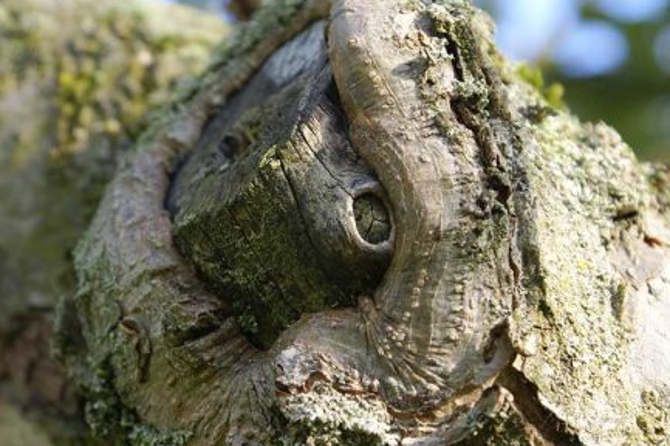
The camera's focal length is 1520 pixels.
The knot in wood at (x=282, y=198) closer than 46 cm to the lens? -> yes
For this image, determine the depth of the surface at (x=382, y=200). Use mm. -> roughly 296 mm
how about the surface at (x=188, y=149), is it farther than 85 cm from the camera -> no
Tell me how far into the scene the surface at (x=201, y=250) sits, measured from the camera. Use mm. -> roughly 313 mm
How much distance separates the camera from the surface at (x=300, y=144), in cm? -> roughly 30.1 cm
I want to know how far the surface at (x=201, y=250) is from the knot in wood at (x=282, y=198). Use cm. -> roughly 2.5 cm
